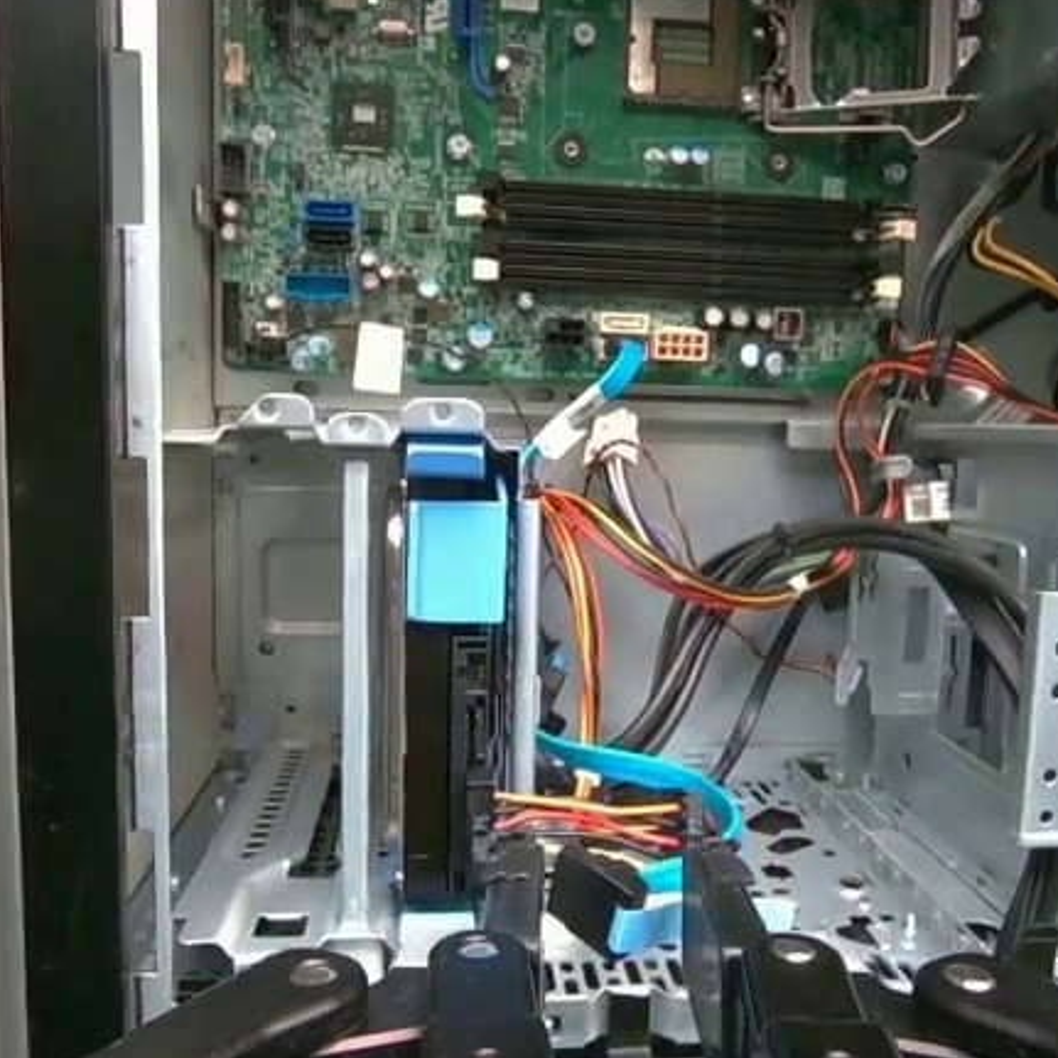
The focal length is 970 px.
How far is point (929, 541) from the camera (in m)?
0.296
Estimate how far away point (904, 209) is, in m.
0.347
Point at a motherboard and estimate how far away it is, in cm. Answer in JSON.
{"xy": [492, 150], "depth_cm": 34.5}
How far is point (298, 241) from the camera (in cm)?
34.0
